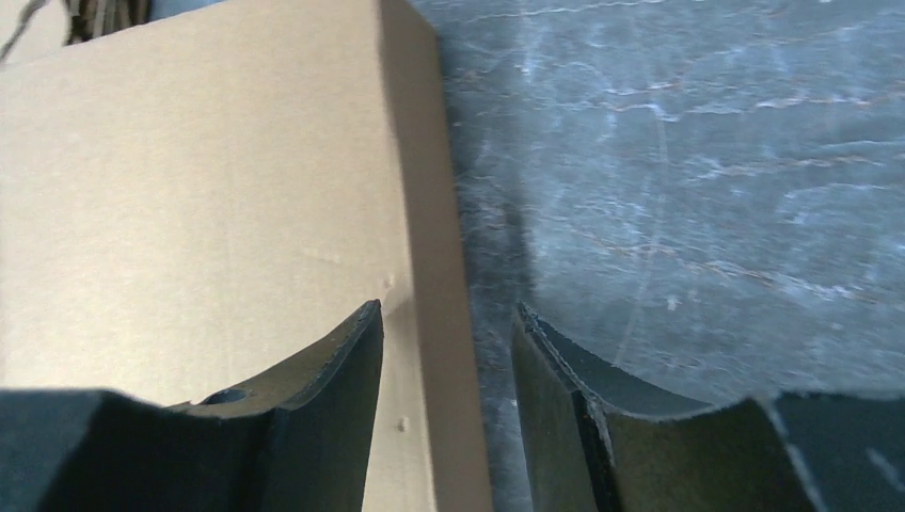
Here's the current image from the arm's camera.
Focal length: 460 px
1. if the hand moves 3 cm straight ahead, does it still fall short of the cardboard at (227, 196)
Yep
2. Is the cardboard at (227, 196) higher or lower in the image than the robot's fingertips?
Higher
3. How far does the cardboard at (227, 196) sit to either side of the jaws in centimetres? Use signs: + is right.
-8.2
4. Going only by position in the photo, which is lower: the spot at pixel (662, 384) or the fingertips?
The spot at pixel (662, 384)
